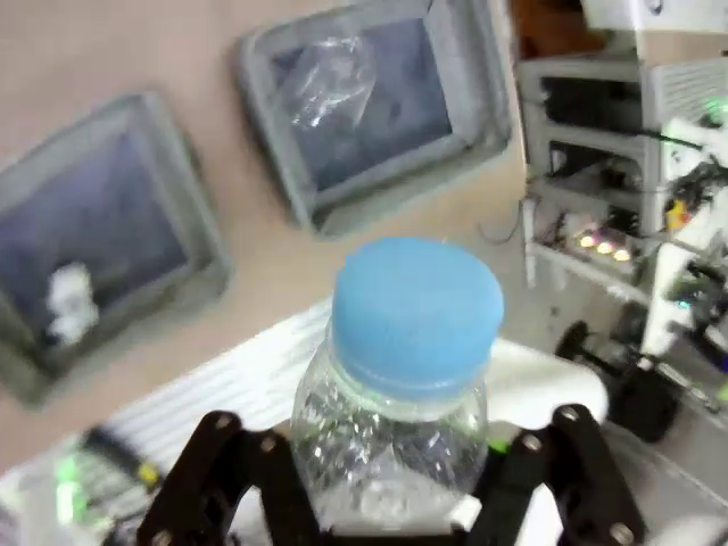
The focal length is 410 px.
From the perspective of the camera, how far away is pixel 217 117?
0.387 meters

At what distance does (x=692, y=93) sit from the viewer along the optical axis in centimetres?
111.7

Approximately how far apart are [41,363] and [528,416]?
56.7 centimetres

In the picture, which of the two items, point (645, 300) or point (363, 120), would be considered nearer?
point (363, 120)

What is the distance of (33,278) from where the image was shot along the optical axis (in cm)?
33.7

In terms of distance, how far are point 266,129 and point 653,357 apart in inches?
68.32

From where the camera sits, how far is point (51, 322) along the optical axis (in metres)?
0.361

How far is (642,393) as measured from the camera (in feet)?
6.778

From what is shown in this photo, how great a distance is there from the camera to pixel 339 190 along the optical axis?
474 millimetres

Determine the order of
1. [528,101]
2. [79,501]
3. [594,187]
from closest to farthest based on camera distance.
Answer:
[79,501], [528,101], [594,187]

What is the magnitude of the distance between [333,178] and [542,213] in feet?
5.847

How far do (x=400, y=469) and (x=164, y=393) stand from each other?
0.647m

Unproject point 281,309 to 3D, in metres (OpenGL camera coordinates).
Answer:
(-0.109, -0.038, -0.506)

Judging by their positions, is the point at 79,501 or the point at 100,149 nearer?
the point at 100,149

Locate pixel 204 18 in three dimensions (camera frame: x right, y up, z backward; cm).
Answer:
(-16.8, 26.5, -33.7)

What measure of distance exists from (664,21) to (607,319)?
2346 mm

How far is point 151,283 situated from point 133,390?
0.489 feet

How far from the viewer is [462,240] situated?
1791 mm

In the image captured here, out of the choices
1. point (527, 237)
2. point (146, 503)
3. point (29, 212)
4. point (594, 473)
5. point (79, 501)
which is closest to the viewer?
point (594, 473)

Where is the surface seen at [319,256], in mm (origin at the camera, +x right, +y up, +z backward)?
(-62, 28, -503)

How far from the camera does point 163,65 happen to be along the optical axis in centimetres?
33.9

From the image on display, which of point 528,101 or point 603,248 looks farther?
point 603,248

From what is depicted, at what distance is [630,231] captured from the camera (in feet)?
4.323
